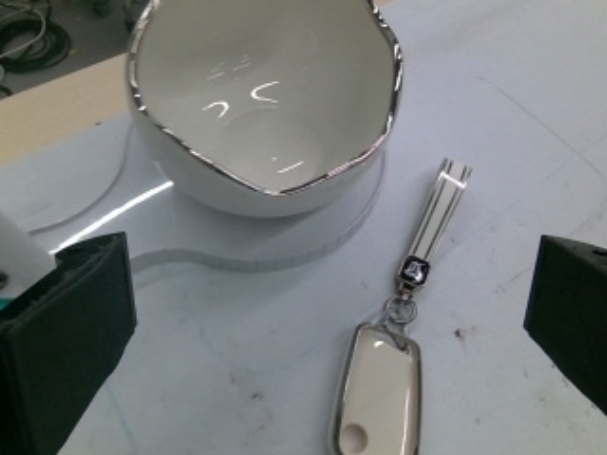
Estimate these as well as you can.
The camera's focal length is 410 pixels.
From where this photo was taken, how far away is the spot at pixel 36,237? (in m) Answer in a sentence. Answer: In camera coordinates, the spot at pixel 36,237 has a depth of 0.227 m.
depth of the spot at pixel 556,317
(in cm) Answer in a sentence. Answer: The spot at pixel 556,317 lies at roughly 8.9 cm from the camera.
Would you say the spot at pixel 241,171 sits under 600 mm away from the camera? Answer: yes
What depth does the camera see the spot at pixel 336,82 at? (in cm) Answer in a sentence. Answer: The distance between the lens and the spot at pixel 336,82 is 24.2 cm.
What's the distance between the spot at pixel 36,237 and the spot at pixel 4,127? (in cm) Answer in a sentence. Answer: The spot at pixel 4,127 lies at a distance from the spot at pixel 36,237 of about 12.6 cm.
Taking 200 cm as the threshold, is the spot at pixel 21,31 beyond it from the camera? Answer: no
